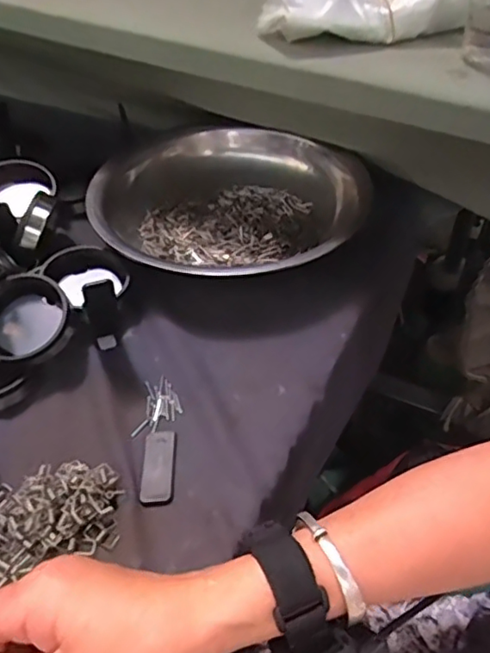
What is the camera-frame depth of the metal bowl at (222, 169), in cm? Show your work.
Edge pixels: (85, 202), (371, 202)
True size across the view ~ 28.7 cm
Size in the image = 371 - 85 = 286 px
Focal length ~ 570 px
Distance = focal length * true size / size in the image = 570 * 28.7 / 286 = 57.2 cm
